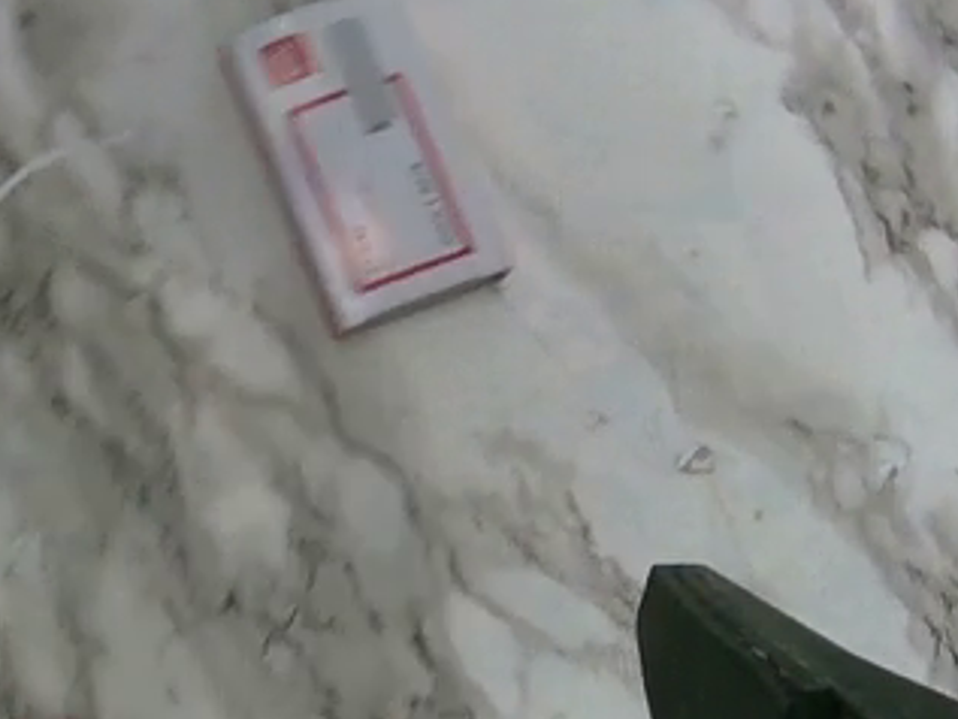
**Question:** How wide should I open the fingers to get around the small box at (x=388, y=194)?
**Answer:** It's about 4.0 cm across.

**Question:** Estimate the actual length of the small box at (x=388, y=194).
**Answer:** 6.8 cm or so.

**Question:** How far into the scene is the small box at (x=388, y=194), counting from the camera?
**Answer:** About 24.9 cm.

